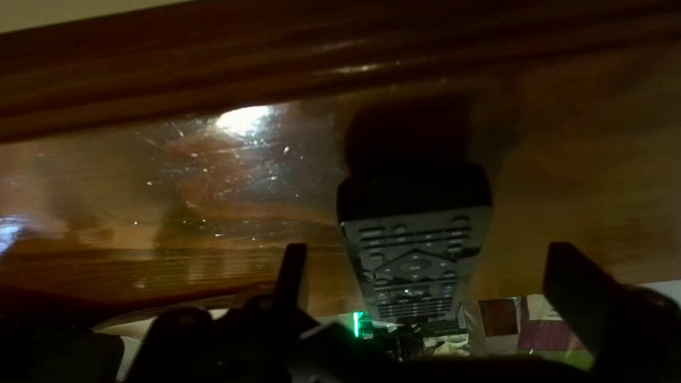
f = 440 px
Estimate how far from the lens the point at (x=129, y=347) is. Report lengths in m.
=> Roughly 0.327m
Estimate how far from the lens the black remote control at pixel (x=415, y=247) is. Report lengths in m.
=> Roughly 0.171m
Estimate how far from the lens the point at (x=335, y=78) is. Report lengths in m.
=> Roughly 0.135m
Estimate how far from the lens the glossy wooden ledge at pixel (x=167, y=223) is. Report lengths in m.
=> Roughly 0.198m
